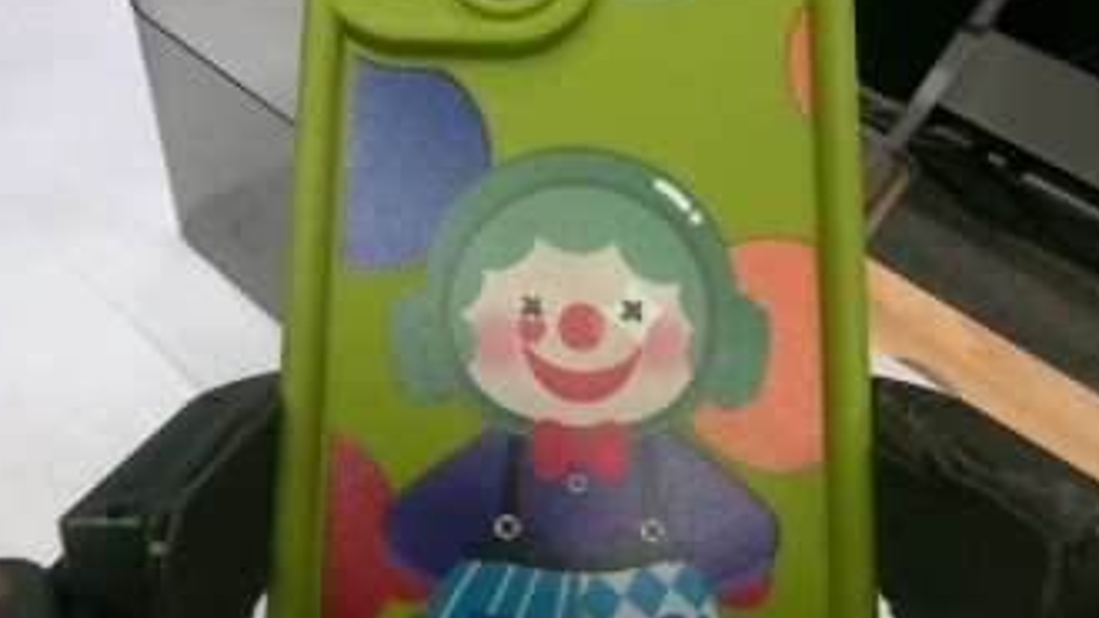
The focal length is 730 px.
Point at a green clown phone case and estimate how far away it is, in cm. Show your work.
Pixel: (569, 599)
Edges: (282, 380), (866, 380)
Apparent size = 866 − 282 = 584 px
Actual size ≈ 6.6 cm
Distance from the camera = focal length × actual size ÷ apparent size = 730 × 6.6 ÷ 584 = 8.2 cm
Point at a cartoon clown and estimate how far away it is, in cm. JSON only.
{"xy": [586, 539], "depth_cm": 8.0}
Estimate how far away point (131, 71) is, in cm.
37.5
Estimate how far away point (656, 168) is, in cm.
8.5
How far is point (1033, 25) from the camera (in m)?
1.296
